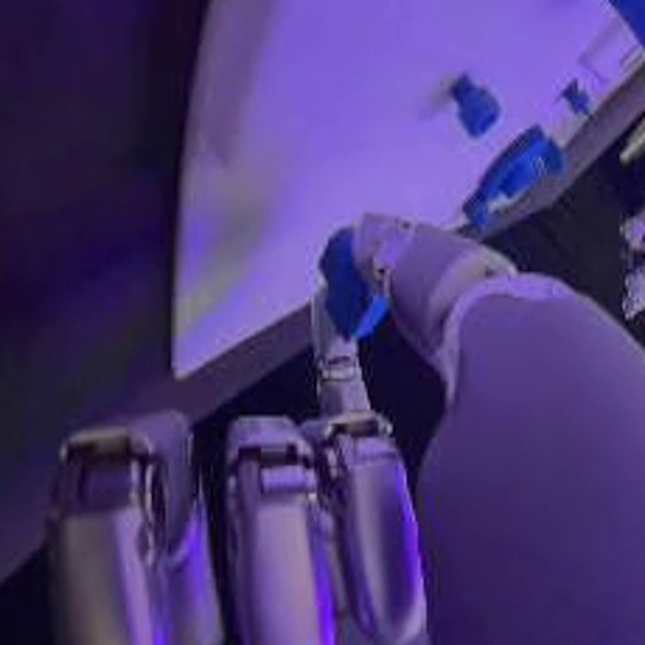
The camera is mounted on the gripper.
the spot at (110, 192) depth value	93 millimeters
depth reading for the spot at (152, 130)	88 millimeters
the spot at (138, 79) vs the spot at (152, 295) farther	The spot at (152, 295)
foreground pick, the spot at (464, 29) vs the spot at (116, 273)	The spot at (464, 29)
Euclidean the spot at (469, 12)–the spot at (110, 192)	101 millimeters
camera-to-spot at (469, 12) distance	87 millimeters
